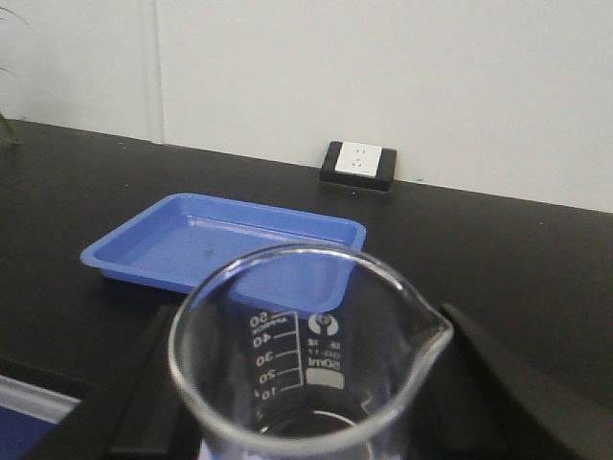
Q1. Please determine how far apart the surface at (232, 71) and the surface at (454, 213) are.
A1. 57.6 cm

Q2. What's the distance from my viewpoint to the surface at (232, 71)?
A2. 106.8 cm

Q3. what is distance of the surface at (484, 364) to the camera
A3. 8.7 cm

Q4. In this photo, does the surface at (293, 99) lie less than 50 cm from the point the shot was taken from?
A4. no

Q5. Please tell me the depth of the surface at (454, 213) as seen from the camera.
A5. 88.1 cm

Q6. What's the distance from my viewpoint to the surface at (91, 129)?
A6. 122.4 cm

